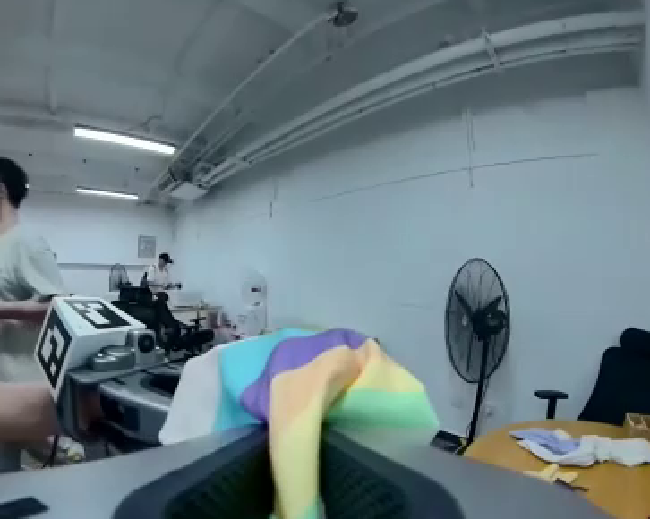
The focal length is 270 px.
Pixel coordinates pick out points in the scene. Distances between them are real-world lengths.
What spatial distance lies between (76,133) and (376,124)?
3.223m

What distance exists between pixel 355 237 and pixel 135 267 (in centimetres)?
491.5

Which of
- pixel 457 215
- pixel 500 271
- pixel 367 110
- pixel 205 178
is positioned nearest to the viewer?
pixel 500 271

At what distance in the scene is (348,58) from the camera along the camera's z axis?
236.4cm

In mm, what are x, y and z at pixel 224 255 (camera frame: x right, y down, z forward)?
(-1692, -93, 4389)

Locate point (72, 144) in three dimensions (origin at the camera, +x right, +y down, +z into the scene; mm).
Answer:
(-4041, -2026, 3238)

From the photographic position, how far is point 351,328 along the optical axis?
254.7 centimetres

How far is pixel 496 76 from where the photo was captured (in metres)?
1.791

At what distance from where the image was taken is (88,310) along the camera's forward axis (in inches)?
7.89

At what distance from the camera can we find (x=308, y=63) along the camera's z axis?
2.484 meters

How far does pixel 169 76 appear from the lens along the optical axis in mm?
2623

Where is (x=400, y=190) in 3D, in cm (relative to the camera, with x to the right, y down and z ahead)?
(66.0, -60.8, 234.0)

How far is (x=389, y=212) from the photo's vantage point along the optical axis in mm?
2392

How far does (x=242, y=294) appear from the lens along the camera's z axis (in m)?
3.521

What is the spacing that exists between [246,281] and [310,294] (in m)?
1.073

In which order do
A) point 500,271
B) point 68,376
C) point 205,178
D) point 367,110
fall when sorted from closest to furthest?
point 68,376, point 500,271, point 367,110, point 205,178

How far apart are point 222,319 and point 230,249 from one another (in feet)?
3.875

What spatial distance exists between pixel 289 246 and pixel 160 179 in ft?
9.610

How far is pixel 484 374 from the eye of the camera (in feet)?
4.950

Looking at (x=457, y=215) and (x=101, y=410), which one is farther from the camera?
(x=457, y=215)

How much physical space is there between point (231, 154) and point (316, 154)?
119.7cm

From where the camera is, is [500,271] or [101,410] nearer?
[101,410]

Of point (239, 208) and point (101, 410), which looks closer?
point (101, 410)
